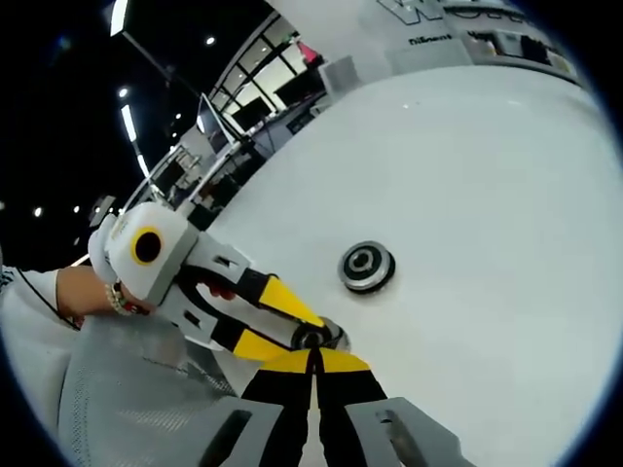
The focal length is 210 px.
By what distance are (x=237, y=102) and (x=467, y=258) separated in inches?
202.32

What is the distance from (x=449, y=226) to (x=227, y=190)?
12.951 ft

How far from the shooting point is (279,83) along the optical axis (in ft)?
9.39

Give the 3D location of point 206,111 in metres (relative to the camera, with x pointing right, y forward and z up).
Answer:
(-0.391, 0.552, 0.502)

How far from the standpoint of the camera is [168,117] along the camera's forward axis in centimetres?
57.7

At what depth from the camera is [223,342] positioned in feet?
0.40

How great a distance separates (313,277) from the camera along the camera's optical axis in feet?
0.65

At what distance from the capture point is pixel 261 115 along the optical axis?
234.0 centimetres

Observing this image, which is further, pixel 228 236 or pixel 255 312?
pixel 228 236

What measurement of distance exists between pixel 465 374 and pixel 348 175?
10.84 inches

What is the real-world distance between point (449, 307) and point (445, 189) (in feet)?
0.40

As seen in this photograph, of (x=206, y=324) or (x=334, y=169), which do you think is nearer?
(x=206, y=324)

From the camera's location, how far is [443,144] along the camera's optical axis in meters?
0.21

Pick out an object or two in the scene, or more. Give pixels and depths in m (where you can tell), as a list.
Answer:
- small metal wheel (313,336): 0.131 m
- black ring (368,268)

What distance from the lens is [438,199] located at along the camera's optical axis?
0.547 ft

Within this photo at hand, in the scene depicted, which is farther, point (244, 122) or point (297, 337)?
point (244, 122)

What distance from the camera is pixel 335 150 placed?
373 millimetres

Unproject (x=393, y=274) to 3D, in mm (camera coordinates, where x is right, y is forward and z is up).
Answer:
(63, 152, -20)
